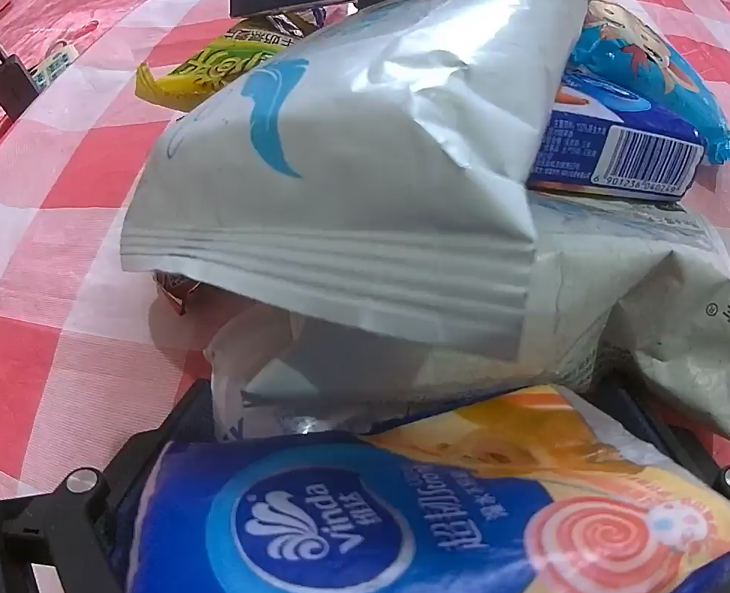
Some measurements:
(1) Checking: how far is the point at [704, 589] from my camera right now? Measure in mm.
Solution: Maybe 40 mm.
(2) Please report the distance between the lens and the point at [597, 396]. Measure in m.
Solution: Depth: 0.094 m.
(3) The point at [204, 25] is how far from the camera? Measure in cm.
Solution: Looks like 25.5 cm.
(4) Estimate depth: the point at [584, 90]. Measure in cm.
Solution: Somewhere near 10.5 cm.
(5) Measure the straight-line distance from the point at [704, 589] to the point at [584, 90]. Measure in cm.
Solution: About 11.7 cm, straight-line.
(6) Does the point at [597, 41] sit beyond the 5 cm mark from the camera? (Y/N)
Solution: Y
